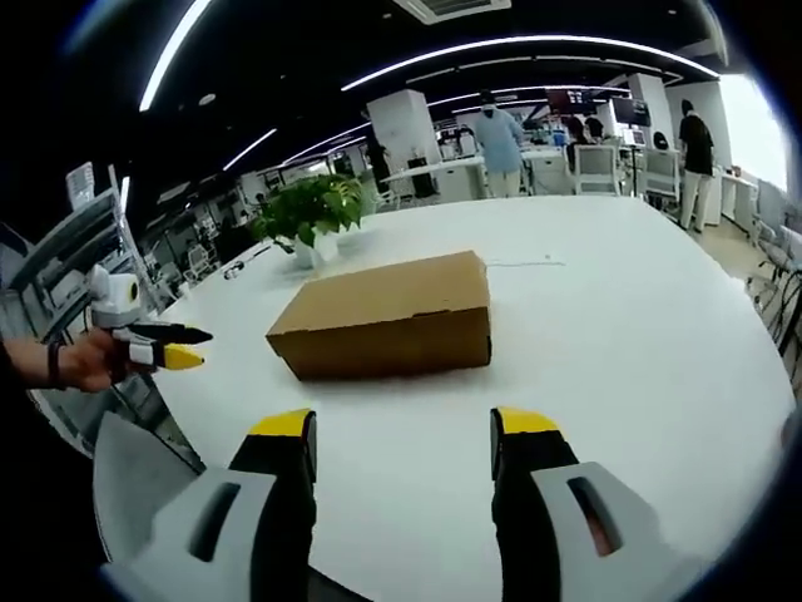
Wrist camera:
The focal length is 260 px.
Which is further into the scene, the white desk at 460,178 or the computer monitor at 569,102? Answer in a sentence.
Of the white desk at 460,178 and the computer monitor at 569,102, the one with the larger depth is the white desk.
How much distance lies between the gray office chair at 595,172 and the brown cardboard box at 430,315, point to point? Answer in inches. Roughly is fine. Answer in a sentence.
Measured in 3D, the distance from the gray office chair at 595,172 to the brown cardboard box at 430,315 is 102 inches.
